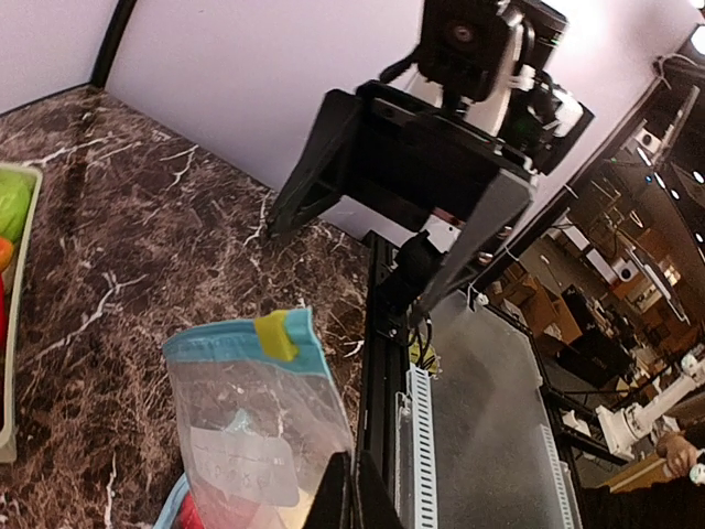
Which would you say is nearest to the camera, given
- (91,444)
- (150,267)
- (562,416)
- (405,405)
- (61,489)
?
(61,489)

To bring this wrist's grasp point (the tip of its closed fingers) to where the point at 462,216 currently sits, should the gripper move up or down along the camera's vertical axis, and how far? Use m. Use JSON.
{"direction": "up", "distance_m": 0.081}

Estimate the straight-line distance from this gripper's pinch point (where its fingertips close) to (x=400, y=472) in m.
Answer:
0.385

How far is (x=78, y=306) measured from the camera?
32.7cm

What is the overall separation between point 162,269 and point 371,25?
21.41 inches

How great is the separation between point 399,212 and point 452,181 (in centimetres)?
4.0

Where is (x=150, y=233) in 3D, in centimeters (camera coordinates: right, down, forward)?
(-25.8, -4.4, 46.0)

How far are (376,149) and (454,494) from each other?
1.492ft

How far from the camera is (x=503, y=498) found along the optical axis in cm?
46.9

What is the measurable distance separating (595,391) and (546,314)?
115.5 cm

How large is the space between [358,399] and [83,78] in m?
0.837

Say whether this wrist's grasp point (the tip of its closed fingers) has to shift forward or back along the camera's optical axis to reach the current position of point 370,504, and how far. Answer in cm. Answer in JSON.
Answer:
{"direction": "back", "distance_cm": 2.7}

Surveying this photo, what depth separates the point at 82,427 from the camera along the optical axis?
25.4cm

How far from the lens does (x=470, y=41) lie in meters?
0.126

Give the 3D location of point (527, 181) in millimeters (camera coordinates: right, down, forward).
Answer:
(86, -39, 159)

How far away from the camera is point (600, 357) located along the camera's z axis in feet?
10.035

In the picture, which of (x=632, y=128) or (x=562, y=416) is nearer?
(x=632, y=128)

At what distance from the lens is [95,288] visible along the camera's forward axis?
354 millimetres

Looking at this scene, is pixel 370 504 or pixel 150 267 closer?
pixel 370 504

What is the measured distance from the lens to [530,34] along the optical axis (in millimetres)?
171

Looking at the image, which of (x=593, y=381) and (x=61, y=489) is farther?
(x=593, y=381)

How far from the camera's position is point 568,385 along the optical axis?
2975 millimetres

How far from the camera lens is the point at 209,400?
0.402ft

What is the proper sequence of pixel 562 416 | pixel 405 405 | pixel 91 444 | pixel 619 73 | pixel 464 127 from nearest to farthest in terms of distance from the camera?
pixel 464 127
pixel 91 444
pixel 405 405
pixel 619 73
pixel 562 416

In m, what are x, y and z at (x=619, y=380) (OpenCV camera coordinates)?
(2.977, 1.234, 3.187)

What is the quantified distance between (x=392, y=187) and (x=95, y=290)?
0.341m

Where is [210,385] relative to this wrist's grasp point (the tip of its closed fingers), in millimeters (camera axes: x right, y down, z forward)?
(-49, -12, 30)
